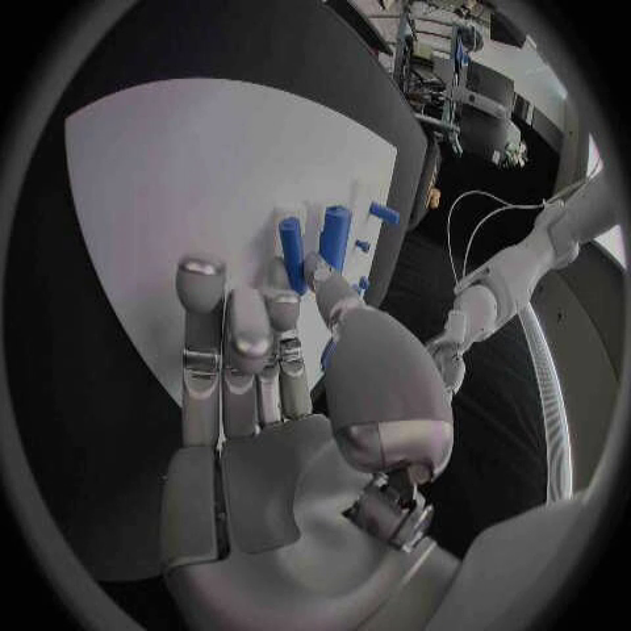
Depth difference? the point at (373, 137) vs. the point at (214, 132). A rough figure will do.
0.11 m
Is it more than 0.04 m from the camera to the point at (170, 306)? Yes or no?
yes
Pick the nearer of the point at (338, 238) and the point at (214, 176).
the point at (214, 176)
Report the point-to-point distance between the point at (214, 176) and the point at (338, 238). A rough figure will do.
0.10 m
